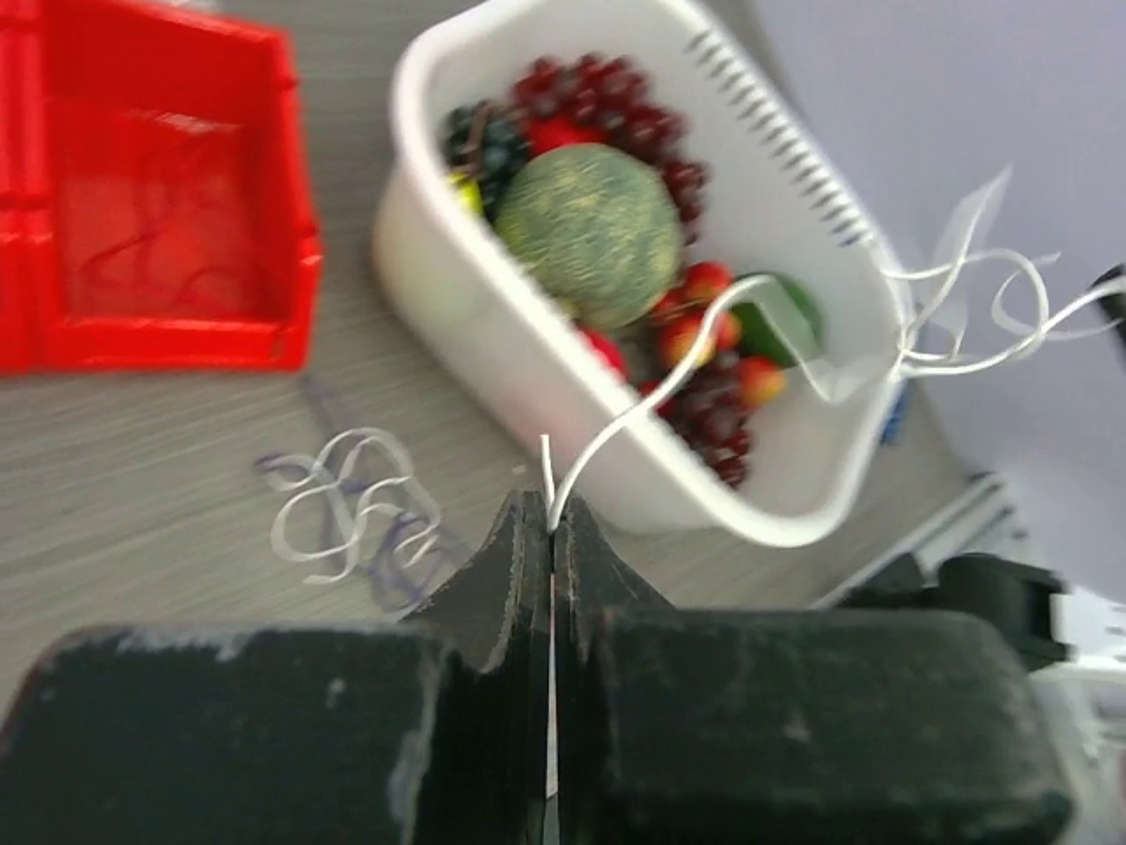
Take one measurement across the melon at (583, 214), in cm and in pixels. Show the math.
Actual size ≈ 11.3 cm
Endpoints: (531, 162), (662, 293)
Size in pixels = sqrt((662 - 531)^2 + (293 - 162)^2) = 185 px
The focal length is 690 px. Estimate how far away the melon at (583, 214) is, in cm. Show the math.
Depth = focal length * actual size / size in pixels = 690 * 11.3 / 185 = 42.1 cm
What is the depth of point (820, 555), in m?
0.589
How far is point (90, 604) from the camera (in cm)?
32.2
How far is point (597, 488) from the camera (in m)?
0.435
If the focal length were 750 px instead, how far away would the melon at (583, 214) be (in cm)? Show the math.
Depth = focal length * actual size / size in pixels = 750 * 11.3 / 185 = 45.8 cm
